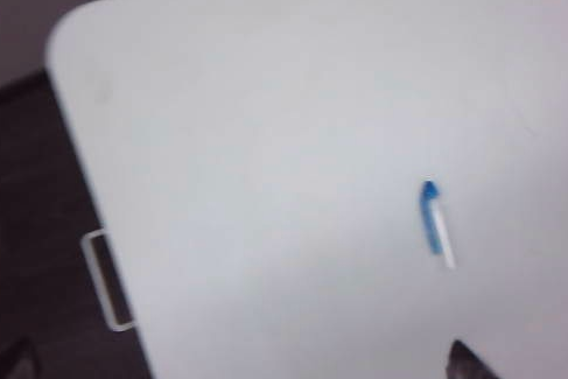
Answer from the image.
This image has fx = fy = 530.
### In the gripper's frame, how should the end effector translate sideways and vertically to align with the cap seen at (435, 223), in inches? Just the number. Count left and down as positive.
(-4.4, 6.2)

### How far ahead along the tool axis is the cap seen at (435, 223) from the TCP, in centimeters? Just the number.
24.9

